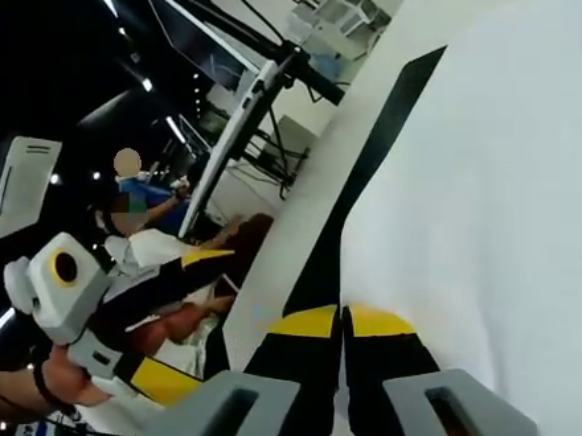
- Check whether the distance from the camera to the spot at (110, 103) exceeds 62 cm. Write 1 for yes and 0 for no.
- 1
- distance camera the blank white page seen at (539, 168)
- 9.2 cm
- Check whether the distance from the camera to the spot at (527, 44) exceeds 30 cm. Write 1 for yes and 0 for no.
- 0
